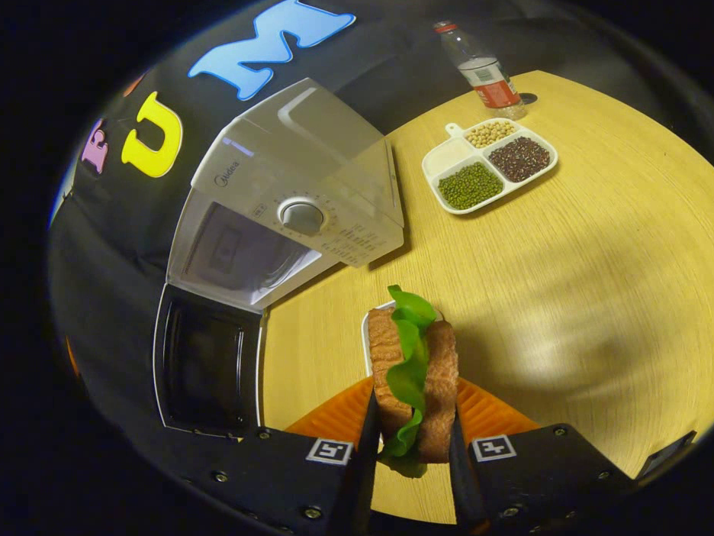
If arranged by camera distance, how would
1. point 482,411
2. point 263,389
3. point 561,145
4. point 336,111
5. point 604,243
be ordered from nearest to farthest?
point 482,411
point 604,243
point 561,145
point 336,111
point 263,389

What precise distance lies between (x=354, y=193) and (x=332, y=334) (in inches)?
8.88

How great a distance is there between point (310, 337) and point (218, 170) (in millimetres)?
313

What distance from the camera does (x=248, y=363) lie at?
48.2 cm

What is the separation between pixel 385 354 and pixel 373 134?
1.395ft

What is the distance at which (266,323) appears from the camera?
53.8 centimetres

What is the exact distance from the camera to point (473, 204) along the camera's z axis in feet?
0.784

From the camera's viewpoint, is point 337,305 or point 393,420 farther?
point 337,305

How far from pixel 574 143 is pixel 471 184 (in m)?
0.158

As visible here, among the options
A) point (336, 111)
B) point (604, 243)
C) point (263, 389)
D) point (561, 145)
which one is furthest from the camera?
point (263, 389)

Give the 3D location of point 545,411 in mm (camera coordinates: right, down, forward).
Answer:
(142, 134, 118)

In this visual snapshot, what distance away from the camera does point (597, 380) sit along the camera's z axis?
9.6 centimetres

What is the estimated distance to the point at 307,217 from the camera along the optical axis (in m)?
0.232

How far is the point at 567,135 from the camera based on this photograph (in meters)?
0.175

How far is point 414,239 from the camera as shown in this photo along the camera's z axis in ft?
0.981

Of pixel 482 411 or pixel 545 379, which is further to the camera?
pixel 545 379

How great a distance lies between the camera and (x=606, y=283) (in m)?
0.119

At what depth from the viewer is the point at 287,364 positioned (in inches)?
16.38

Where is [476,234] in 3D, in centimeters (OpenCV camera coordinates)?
(12.6, -4.2, 23.6)

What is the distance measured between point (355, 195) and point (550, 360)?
9.91 inches

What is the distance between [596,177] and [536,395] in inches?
9.97

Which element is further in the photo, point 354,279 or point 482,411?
point 354,279

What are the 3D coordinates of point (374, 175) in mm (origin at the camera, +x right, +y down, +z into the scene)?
(17, -134, 292)
